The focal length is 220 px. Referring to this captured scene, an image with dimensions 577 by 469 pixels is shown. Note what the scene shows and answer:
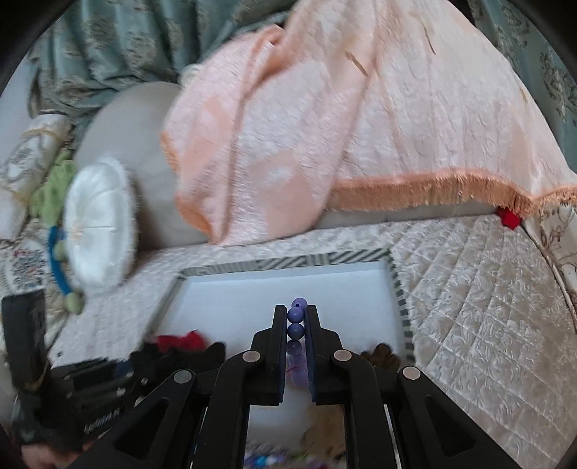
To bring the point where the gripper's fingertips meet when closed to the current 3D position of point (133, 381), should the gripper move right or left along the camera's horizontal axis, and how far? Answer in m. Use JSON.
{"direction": "left", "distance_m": 0.124}

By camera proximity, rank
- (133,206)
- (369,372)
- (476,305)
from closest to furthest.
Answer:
(369,372), (476,305), (133,206)

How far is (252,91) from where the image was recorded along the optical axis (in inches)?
12.82

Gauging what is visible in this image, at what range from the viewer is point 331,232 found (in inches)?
15.11

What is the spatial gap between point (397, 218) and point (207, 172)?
13.77 inches

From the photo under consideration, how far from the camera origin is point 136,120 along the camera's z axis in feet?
1.235

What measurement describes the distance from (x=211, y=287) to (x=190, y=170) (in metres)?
0.222

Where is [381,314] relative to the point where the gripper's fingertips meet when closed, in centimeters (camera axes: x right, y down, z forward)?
(10.3, 2.9, 10.5)

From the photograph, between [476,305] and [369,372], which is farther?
[476,305]

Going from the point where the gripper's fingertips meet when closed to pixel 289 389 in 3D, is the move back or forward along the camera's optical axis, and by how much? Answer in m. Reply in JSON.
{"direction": "forward", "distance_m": 0.067}

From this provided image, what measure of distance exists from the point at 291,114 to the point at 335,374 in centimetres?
35.0

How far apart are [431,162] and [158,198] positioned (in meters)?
0.579

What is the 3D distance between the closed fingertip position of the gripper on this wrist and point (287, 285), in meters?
0.177

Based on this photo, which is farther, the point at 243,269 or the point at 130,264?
the point at 130,264

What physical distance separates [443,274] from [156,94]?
0.701m

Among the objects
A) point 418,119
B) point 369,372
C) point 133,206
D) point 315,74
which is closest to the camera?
point 369,372

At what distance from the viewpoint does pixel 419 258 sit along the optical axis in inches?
11.02

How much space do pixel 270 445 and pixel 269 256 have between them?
290 mm

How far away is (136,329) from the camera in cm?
32.2

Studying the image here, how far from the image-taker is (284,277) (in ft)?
1.041

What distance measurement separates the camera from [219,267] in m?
0.334

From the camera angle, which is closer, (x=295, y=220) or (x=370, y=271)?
(x=370, y=271)

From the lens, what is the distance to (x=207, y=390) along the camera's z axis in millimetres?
65

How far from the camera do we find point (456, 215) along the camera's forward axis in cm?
33.1

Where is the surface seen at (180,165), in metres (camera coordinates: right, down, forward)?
(-0.223, -0.185, 0.384)

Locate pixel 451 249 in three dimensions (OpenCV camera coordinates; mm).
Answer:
(240, -10, 270)

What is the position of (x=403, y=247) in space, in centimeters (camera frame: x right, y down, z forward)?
(17.0, -1.4, 30.4)
